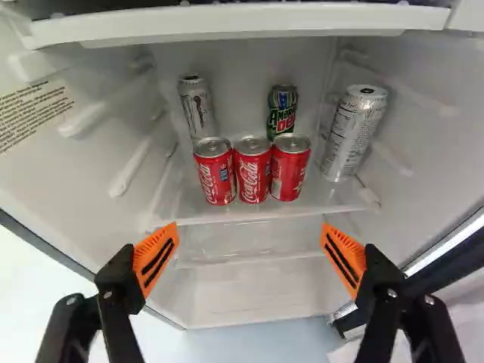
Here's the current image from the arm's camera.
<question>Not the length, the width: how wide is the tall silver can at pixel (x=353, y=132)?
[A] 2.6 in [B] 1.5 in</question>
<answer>[A] 2.6 in</answer>
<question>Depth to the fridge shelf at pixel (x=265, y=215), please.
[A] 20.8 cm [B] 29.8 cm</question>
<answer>[B] 29.8 cm</answer>
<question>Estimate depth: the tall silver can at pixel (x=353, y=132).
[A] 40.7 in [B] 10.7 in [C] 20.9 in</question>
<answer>[B] 10.7 in</answer>
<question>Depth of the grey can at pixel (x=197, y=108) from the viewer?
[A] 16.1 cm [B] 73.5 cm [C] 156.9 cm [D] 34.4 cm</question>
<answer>[D] 34.4 cm</answer>
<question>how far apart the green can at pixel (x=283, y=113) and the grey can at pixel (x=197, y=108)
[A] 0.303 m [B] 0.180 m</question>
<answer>[B] 0.180 m</answer>
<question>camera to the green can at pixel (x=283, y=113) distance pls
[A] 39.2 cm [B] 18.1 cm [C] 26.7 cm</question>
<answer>[A] 39.2 cm</answer>
